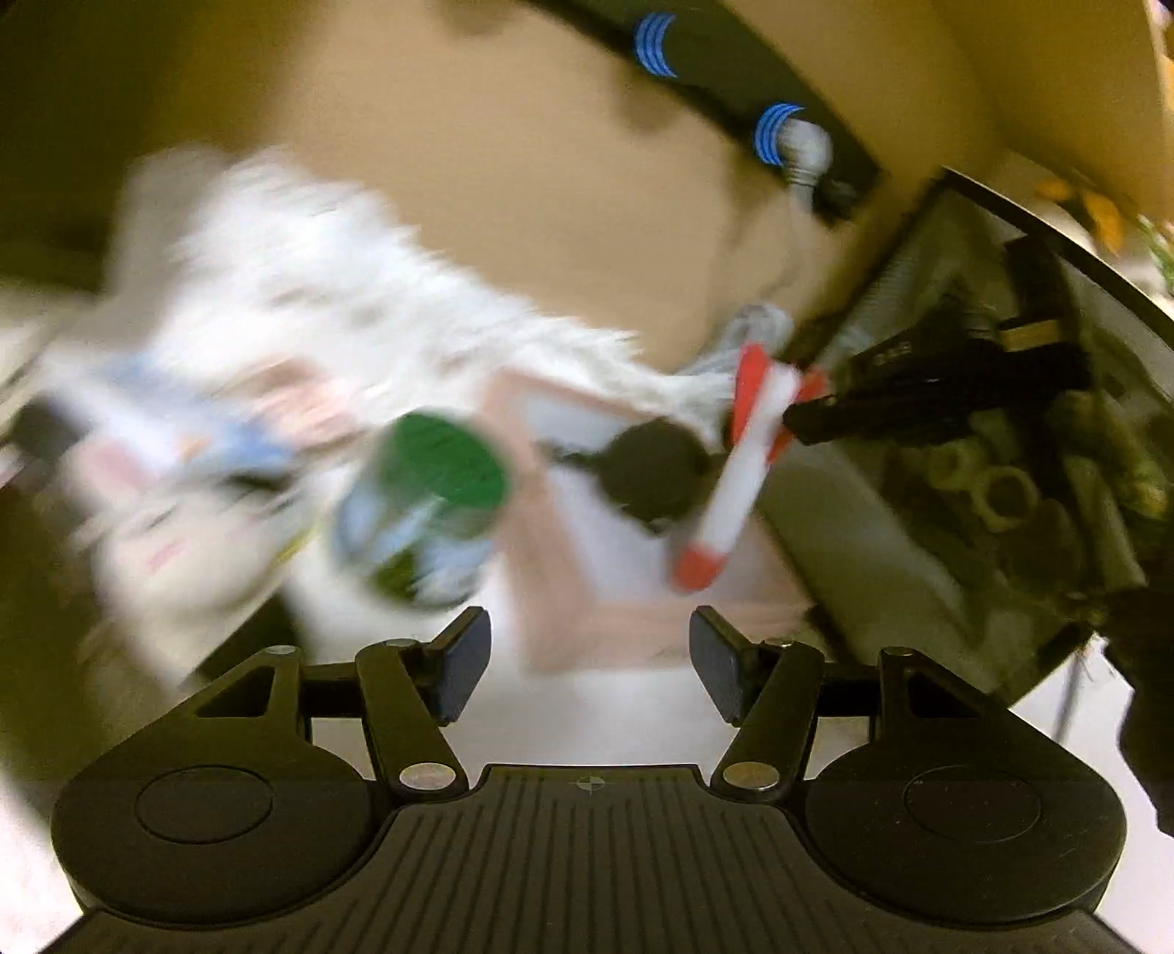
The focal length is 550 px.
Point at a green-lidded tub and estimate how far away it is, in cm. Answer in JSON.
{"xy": [434, 500], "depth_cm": 22.7}
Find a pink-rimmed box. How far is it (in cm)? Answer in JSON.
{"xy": [533, 580], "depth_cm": 27.0}
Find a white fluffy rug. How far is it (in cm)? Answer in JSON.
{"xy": [331, 294], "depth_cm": 29.9}
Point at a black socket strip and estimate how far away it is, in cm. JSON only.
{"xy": [734, 96], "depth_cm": 34.1}
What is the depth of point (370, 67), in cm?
25.5
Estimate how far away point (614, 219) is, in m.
0.408
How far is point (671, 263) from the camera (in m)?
0.458
